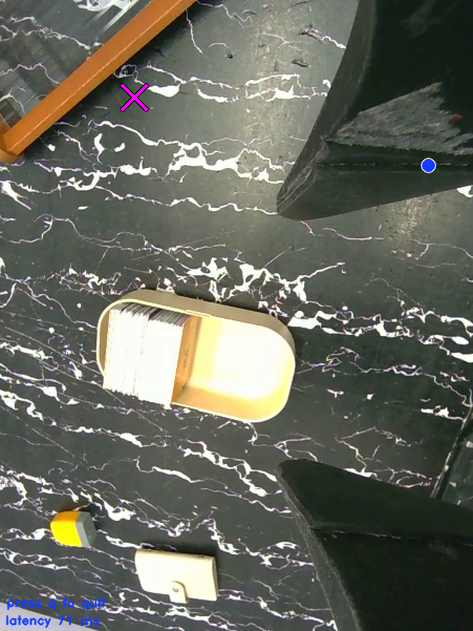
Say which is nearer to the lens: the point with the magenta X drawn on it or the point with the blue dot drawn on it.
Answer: The point with the blue dot drawn on it.
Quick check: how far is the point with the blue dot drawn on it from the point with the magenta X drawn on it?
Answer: 32.5 cm.
